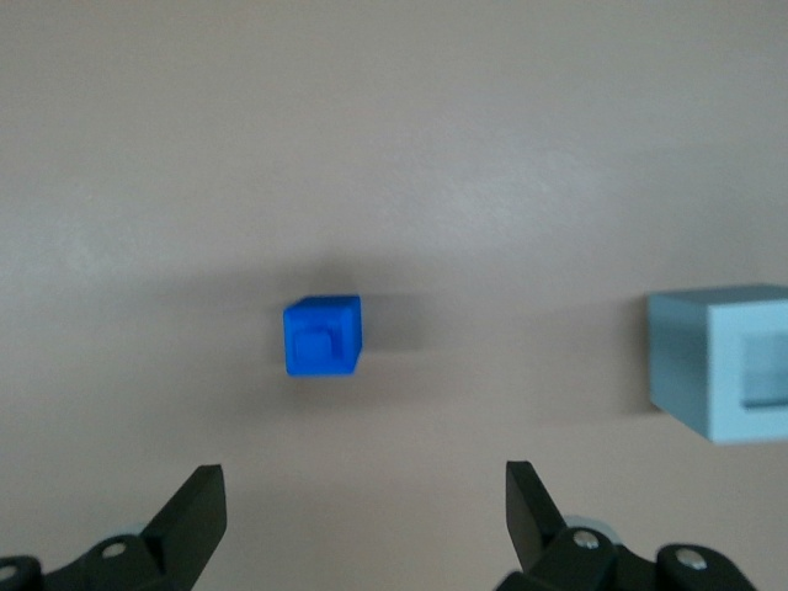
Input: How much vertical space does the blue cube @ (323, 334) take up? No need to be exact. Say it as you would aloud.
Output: Seven centimetres
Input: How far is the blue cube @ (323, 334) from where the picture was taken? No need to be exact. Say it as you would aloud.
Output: Thirty-one centimetres
